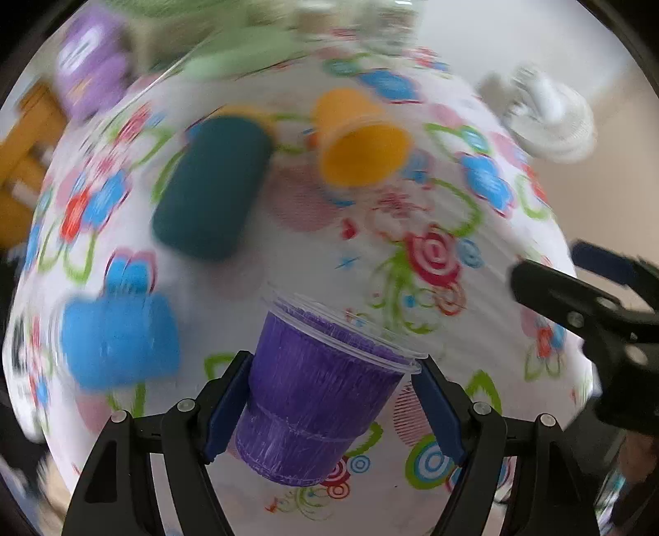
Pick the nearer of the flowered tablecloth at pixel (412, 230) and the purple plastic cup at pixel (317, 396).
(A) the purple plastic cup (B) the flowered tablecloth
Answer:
(A) the purple plastic cup
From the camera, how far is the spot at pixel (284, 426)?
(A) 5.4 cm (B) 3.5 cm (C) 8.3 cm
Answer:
(C) 8.3 cm
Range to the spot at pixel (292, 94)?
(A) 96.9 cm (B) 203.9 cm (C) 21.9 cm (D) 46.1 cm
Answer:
(C) 21.9 cm
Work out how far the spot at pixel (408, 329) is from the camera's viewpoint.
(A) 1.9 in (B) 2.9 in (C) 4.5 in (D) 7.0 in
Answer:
(D) 7.0 in
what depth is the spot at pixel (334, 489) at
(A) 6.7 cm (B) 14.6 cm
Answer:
(B) 14.6 cm
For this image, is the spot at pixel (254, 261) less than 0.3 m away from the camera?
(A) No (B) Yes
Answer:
(B) Yes
